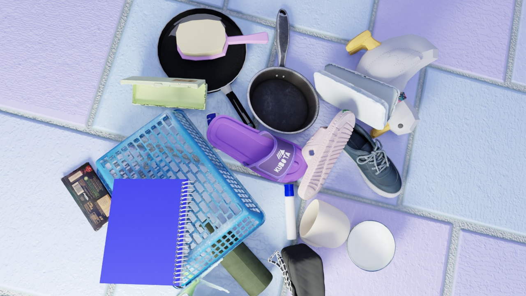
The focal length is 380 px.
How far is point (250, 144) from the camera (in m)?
0.85
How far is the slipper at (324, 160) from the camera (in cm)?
89.6
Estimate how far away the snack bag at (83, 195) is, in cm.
89.7
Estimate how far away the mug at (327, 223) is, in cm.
89.8
